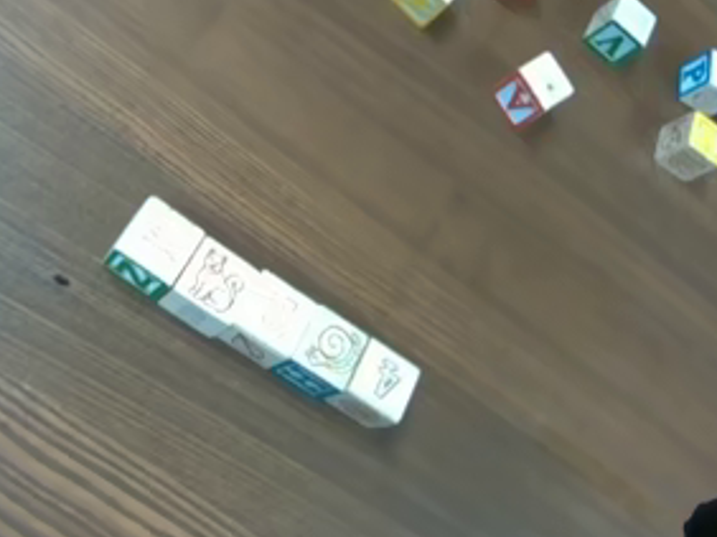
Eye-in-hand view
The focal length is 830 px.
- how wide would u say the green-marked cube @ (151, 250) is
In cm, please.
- 2.8 centimetres
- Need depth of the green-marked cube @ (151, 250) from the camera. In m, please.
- 0.349 metres
